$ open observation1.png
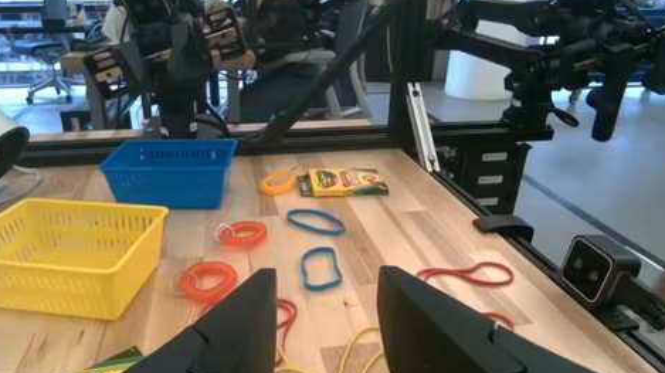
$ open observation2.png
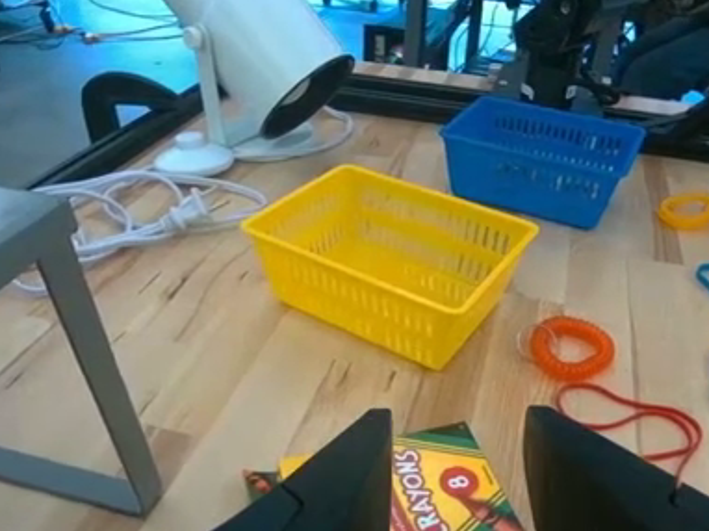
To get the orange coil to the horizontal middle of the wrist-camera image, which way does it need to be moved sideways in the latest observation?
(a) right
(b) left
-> (b)
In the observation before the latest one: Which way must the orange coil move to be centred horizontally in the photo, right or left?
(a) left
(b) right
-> (b)
